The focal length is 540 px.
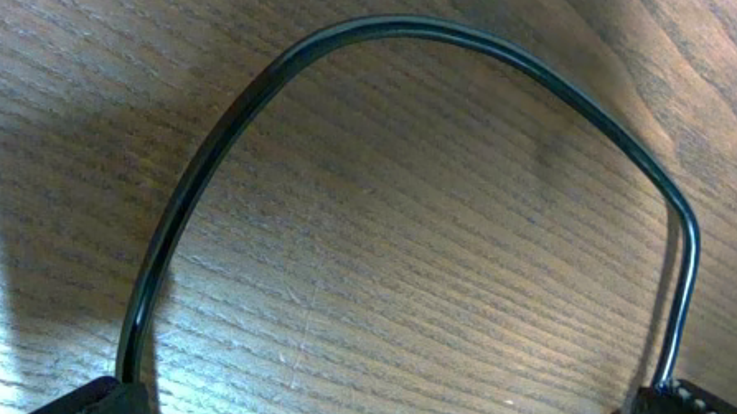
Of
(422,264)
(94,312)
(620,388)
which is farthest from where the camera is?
(620,388)

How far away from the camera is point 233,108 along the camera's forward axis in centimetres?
11.2

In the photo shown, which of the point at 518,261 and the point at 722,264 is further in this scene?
the point at 722,264

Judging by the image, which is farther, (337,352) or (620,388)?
(620,388)

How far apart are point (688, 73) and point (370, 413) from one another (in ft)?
0.420

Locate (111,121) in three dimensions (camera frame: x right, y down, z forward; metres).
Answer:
(-0.049, -0.016, 0.105)

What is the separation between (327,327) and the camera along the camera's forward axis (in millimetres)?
127

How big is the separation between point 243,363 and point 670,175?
12.8 centimetres

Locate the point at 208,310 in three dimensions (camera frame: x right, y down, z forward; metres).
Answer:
(-0.035, 0.023, 0.118)

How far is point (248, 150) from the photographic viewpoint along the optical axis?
0.114 metres

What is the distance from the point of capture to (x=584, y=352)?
15.5 centimetres

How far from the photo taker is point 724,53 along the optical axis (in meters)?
0.150

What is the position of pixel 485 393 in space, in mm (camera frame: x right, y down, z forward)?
(33, 52, 146)

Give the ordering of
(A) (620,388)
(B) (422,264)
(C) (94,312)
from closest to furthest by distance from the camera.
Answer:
(C) (94,312)
(B) (422,264)
(A) (620,388)

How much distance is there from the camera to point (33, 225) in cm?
10.4

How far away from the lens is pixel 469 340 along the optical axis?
14.1 cm

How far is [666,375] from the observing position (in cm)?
16.6

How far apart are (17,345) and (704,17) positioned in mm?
186

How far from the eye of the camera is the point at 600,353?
0.157 metres

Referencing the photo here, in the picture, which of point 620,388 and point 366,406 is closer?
point 366,406

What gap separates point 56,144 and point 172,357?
0.049 m

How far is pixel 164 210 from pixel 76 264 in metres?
0.020

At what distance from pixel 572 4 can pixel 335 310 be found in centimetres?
9.5
